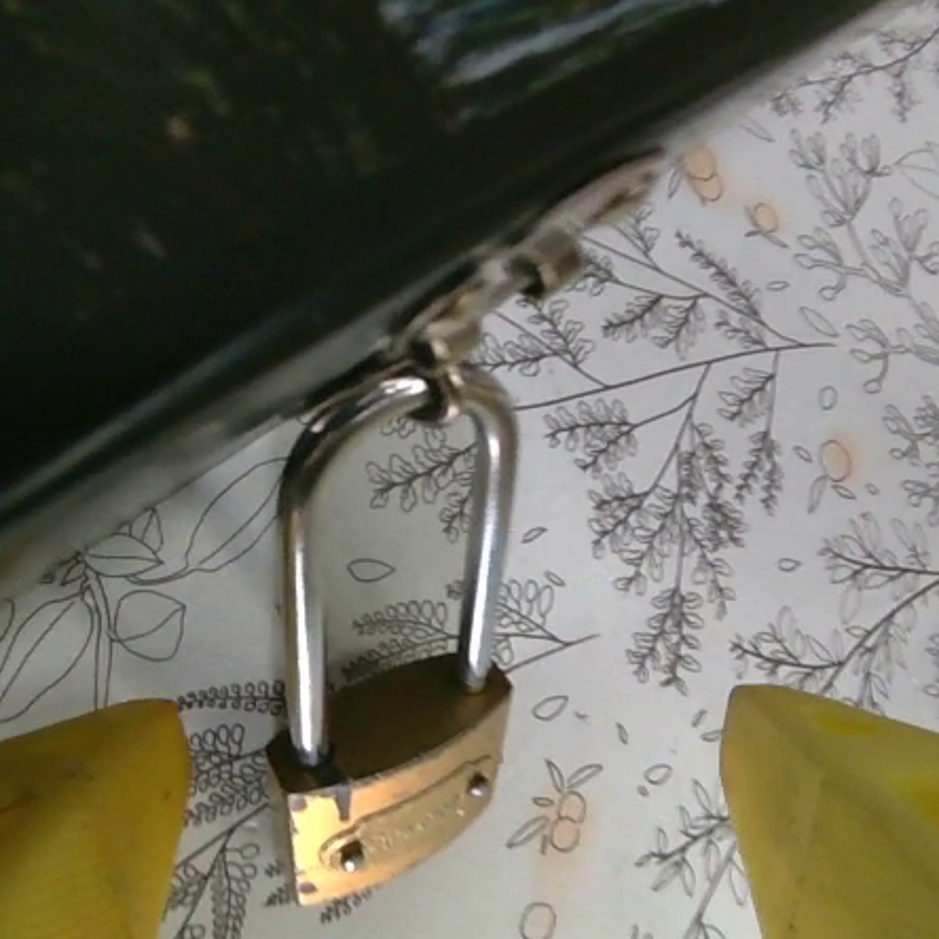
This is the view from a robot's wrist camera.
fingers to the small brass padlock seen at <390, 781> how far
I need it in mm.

9 mm

